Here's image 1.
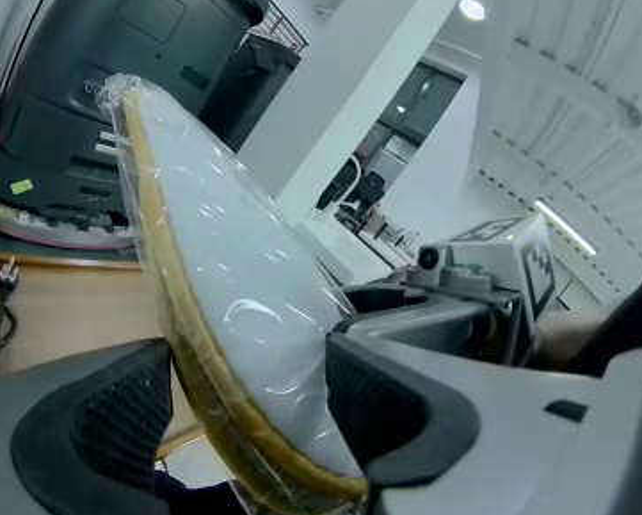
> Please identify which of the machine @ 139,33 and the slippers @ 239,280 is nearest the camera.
the slippers
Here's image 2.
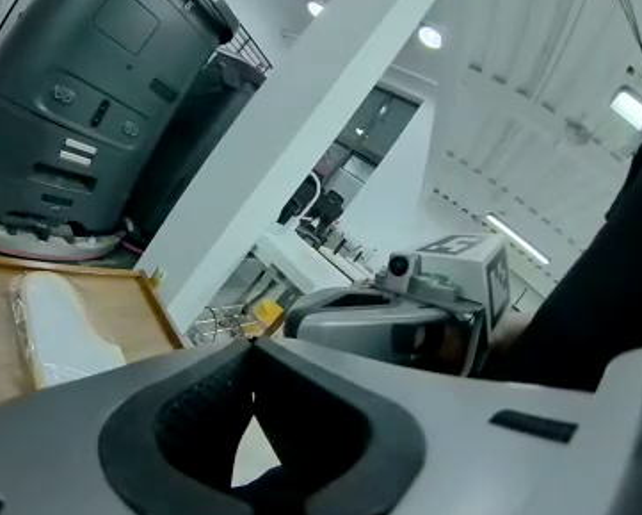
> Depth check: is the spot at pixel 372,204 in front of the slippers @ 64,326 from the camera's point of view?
no
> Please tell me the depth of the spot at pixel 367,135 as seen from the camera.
about 6.23 meters
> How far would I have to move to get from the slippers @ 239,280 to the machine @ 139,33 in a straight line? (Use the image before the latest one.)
about 0.74 meters
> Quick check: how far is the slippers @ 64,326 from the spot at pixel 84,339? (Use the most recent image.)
about 0.03 meters
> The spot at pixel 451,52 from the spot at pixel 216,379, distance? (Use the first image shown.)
about 7.21 meters
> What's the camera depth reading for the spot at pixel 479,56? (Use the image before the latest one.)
about 4.35 meters
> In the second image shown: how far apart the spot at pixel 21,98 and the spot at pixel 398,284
about 0.83 meters
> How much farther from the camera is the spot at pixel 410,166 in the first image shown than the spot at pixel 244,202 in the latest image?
4.68 meters
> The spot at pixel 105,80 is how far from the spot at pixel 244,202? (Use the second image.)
about 0.52 meters
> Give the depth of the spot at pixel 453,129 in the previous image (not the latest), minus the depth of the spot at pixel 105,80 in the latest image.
4.62 meters
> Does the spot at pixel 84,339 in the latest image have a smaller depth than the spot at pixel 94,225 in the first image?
yes
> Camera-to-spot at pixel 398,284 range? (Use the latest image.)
about 0.22 meters
